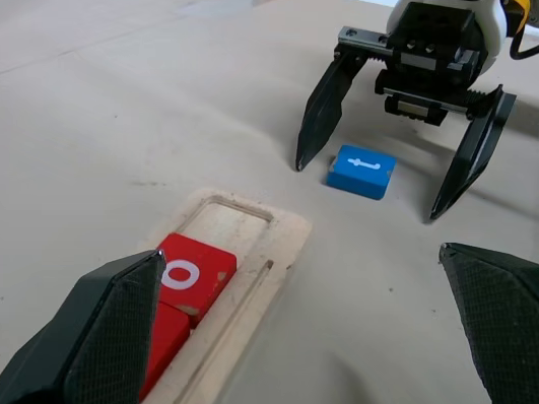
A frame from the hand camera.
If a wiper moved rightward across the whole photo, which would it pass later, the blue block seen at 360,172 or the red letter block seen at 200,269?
the blue block
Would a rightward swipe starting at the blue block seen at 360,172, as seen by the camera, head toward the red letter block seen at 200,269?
no
